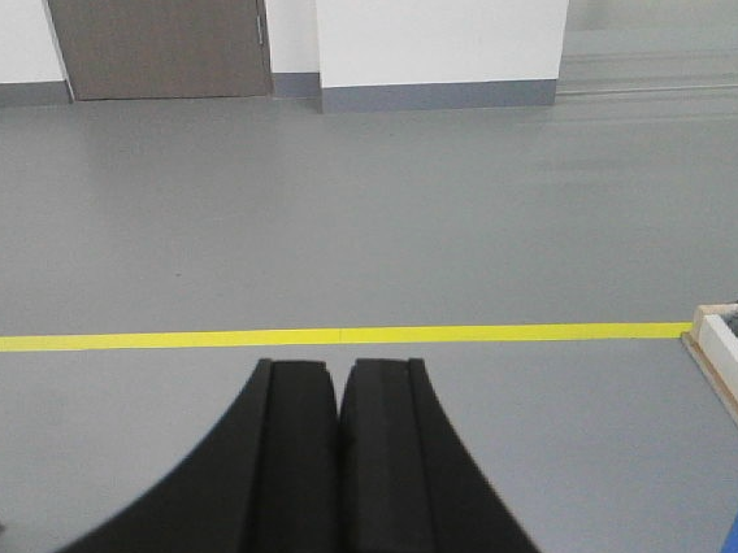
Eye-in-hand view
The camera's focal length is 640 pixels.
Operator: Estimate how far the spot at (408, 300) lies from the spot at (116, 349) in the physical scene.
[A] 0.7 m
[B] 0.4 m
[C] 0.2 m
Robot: [A] 0.7 m
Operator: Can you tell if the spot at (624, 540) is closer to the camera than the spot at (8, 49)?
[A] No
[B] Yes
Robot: [B] Yes
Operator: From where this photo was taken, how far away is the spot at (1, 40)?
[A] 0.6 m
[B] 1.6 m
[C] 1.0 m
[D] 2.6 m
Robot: [D] 2.6 m
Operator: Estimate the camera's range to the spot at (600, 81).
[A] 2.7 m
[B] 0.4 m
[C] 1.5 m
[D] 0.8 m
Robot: [A] 2.7 m
